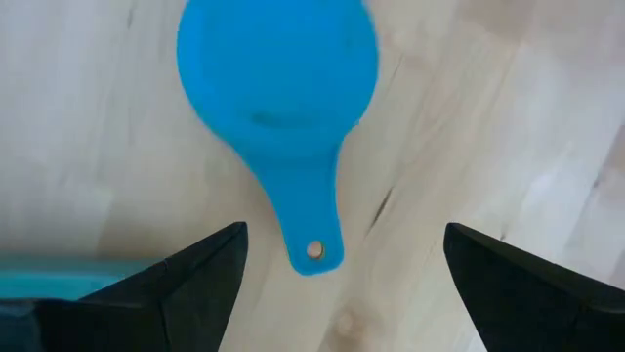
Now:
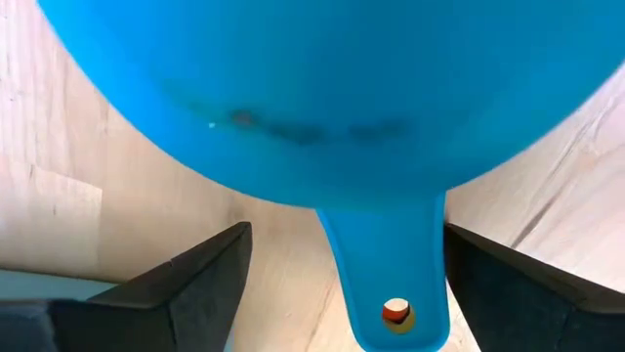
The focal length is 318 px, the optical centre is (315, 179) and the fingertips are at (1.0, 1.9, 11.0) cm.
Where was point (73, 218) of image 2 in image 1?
[85, 213]
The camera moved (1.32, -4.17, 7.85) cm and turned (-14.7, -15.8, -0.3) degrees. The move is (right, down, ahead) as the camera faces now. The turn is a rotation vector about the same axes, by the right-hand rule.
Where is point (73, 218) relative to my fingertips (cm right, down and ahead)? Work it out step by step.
Same point in image 1: (85, 213)
Lens distortion: small
Without the rotation = (85, 213) rotated by (14.7, 15.8, 0.3) degrees = (198, 131)
Disparity in x = 198 − 73 = 125 px
Pixels from centre = 198 − 315 = -117 px
Depth = (focal length × move right − pixels from centre × move ahead) ÷ disparity = (318 × 1.32 − (-117) × 7.85) ÷ 125 = (419.76 − (-918.45)) ÷ 125 = 1338.21 ÷ 125 = 10.7 cm
Right of the camera ≈ -8.3 cm
Down from the camera ≈ 1.3 cm
From the fingertips = (right, down, depth) − fingertips = (-8.3, 1.3, 10.7) − (1.0, 1.9, 11.0) = (-9.3, -0.6, -0.3) cm
Would the fingertips close on that exact spot? no
